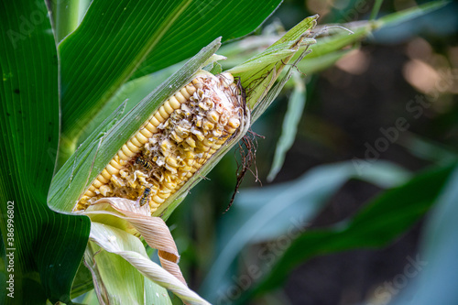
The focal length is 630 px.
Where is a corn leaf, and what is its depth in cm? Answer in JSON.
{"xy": [115, 136], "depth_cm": 38.8}
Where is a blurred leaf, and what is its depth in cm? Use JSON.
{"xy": [364, 224], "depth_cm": 71.5}
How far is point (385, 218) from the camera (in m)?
0.718
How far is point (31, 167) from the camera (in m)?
0.389
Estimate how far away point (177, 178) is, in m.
0.403
